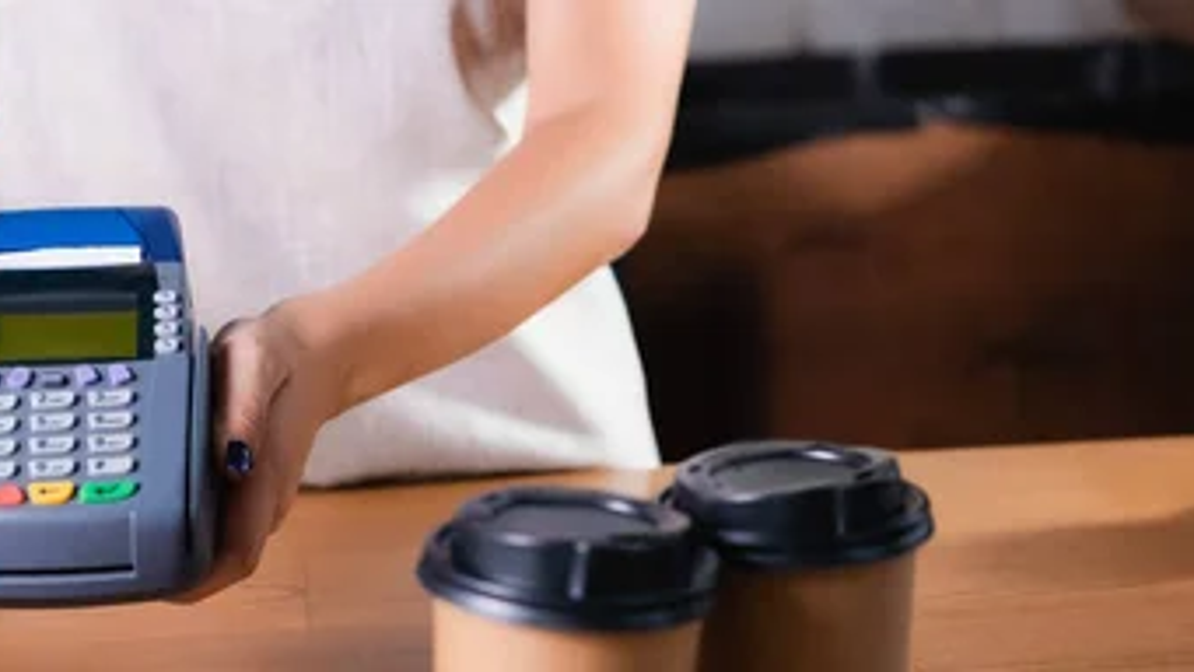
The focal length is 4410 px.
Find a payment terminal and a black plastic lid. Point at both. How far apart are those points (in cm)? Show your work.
Payment terminal: pixel (71, 411), depth: about 167.0 cm
Black plastic lid: pixel (568, 561), depth: about 152.7 cm
Gap in the image plane: about 19.7 cm
Depth gap = 167.0 - 152.7 = 14.3 cm
Straight-line distance = sqrt(gap in the image plane^2 + depth gap^2) = sqrt(19.7^2 + 14.3^2) = 24.3 cm
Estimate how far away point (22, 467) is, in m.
1.651
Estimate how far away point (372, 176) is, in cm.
220.3
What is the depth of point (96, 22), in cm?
217.8
